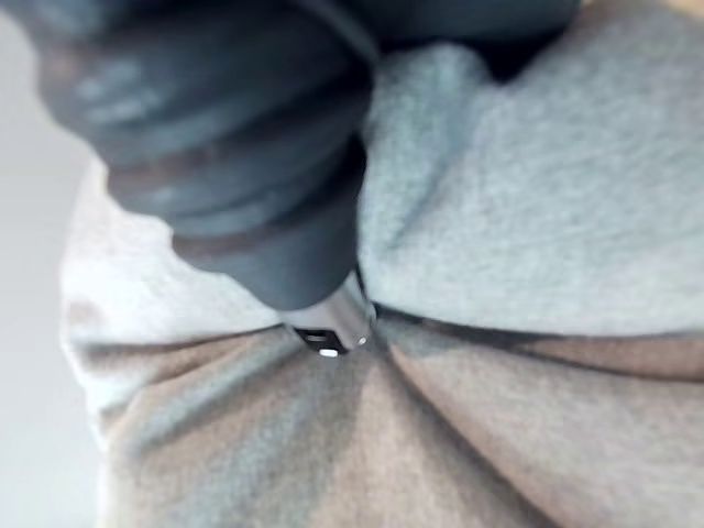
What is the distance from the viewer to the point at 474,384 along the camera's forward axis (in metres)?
0.075

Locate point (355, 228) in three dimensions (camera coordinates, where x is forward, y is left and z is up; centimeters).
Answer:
(6.9, -0.3, 1.0)

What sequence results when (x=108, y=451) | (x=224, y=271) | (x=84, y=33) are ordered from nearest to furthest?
(x=84, y=33)
(x=224, y=271)
(x=108, y=451)

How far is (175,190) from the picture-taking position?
52mm

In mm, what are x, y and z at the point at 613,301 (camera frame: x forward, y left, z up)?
(60, -49, -5)

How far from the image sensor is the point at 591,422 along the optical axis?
0.064m

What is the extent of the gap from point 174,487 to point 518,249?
90 millimetres

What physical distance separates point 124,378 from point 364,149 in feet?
0.282

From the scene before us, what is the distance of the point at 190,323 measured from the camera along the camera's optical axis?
0.278 feet

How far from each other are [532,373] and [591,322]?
0.051 ft

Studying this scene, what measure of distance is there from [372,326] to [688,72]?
76 mm

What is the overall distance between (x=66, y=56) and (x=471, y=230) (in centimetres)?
6.8

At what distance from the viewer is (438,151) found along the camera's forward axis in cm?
6.5

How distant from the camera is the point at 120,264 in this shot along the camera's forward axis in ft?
0.264

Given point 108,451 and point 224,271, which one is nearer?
point 224,271

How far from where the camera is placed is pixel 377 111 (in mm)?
65

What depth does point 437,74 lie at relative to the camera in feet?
0.200

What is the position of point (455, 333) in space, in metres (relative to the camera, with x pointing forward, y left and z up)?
(0.081, -0.028, -0.014)

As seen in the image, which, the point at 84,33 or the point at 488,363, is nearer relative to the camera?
the point at 84,33

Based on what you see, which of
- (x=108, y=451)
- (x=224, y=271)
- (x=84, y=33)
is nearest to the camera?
(x=84, y=33)

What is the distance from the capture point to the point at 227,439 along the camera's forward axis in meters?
0.080

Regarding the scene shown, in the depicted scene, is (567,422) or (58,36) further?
(567,422)
